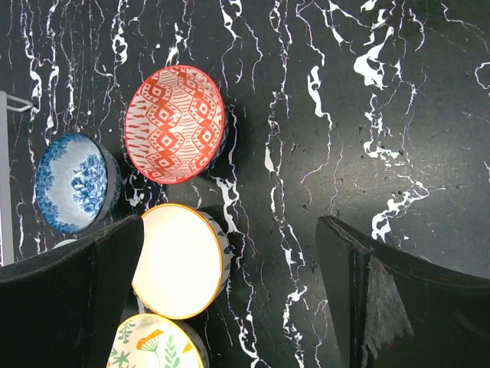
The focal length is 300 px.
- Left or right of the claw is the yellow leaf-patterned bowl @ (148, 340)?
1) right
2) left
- 2) left
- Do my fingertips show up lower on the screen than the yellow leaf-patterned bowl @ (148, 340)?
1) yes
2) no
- 2) no
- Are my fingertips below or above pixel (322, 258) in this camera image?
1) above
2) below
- 1) above
